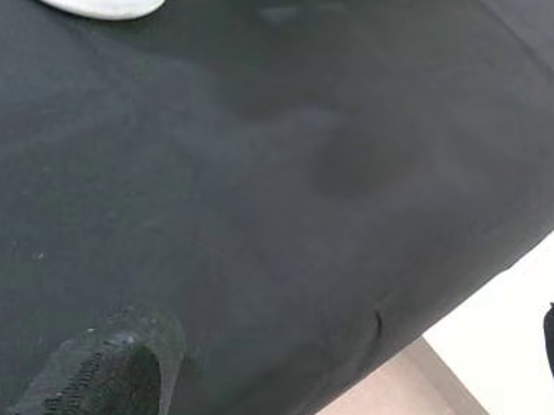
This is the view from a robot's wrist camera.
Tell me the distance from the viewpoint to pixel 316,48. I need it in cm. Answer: Looks like 27.1 cm.
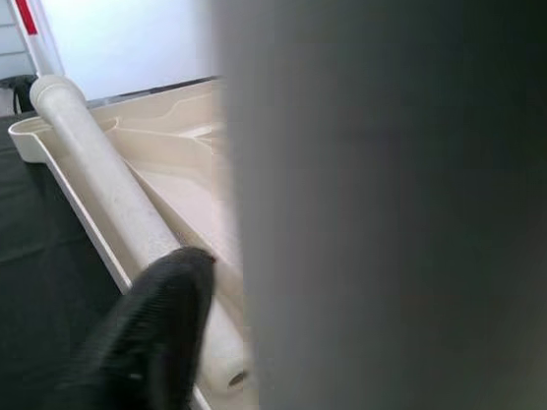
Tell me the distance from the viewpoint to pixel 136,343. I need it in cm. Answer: Looks like 6.5 cm.
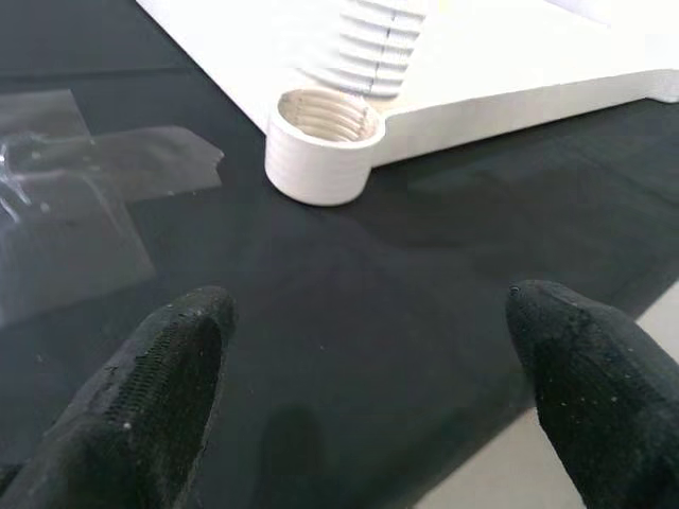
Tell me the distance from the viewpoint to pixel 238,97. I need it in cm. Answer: Looks like 28.3 cm.
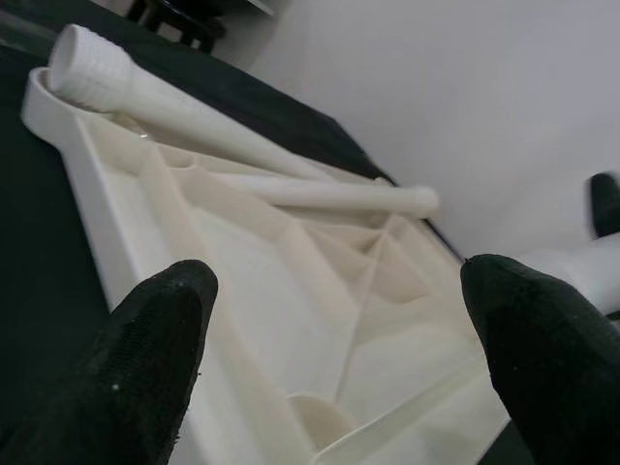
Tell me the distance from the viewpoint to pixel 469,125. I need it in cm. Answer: Looks like 81.8 cm.
